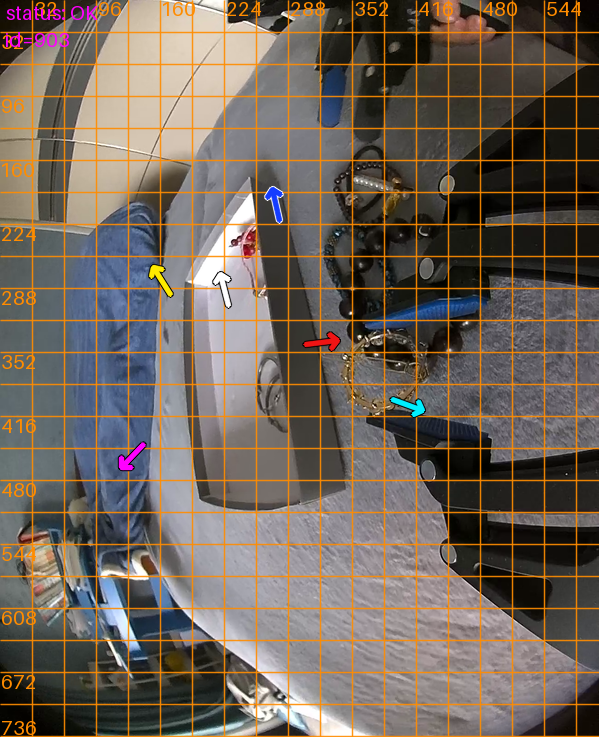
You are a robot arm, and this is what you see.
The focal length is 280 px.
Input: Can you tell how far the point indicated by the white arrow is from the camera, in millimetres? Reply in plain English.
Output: The z-distance from the camera to the point indicated by the white arrow is 349 mm.
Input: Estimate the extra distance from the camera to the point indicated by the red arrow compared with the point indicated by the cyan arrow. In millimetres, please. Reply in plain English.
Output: The point indicated by the red arrow is more remote from the camera than the point indicated by the cyan arrow by 50 mm.
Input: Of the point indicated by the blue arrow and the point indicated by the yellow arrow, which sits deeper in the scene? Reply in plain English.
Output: For the point indicated by the blue arrow versus the point indicated by the yellow arrow, the deeper object is the point indicated by the yellow arrow.
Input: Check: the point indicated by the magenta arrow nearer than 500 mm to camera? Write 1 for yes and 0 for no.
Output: 0
